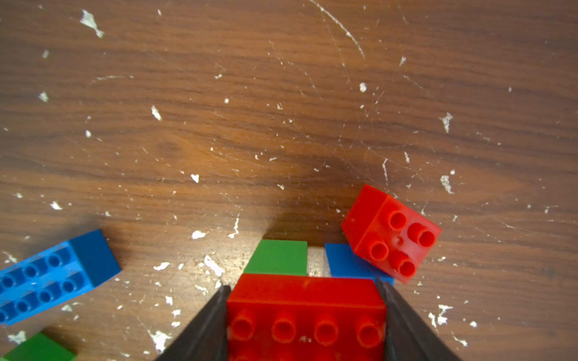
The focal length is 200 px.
**Turn this picture upside down. Is the small blue brick at (73,267) then on the right or left of the green square brick at (280,257)?**
right

**Was the camera aimed too far left to have the small blue brick at (73,267) centred?**
no

